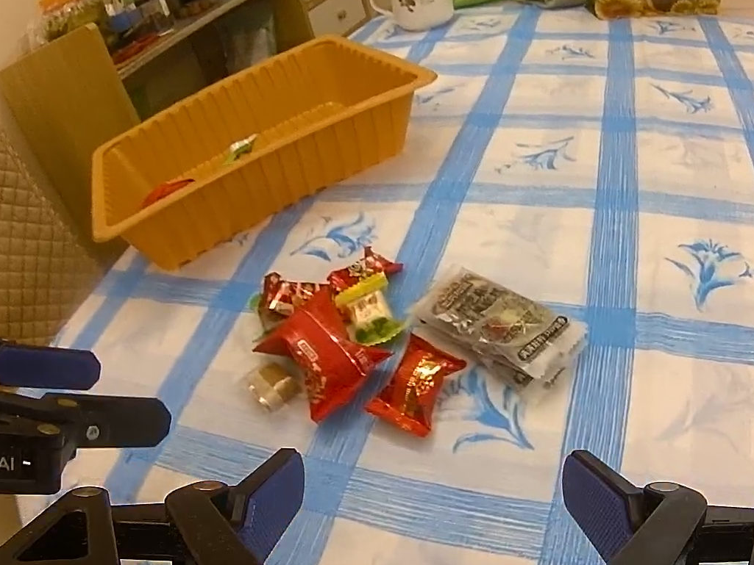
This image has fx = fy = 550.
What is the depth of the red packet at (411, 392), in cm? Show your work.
Physical size: about 4.3 cm
Endpoints: (395, 424), (436, 347)
Apparent size = sqrt((436 - 395)^2 + (424 - 347)^2) = 87 px
Depth = focal length * physical size / apparent size = 550 * 4.3 / 87 = 27.2 cm
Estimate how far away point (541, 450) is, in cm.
24.0
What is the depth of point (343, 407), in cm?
27.5
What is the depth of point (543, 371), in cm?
24.6
